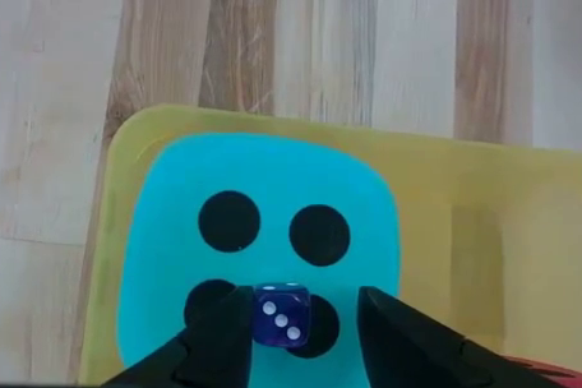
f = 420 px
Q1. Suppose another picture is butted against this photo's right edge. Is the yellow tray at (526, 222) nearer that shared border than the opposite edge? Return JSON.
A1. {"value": "yes"}

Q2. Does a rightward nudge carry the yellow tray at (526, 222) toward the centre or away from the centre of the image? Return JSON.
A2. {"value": "away from the centre"}

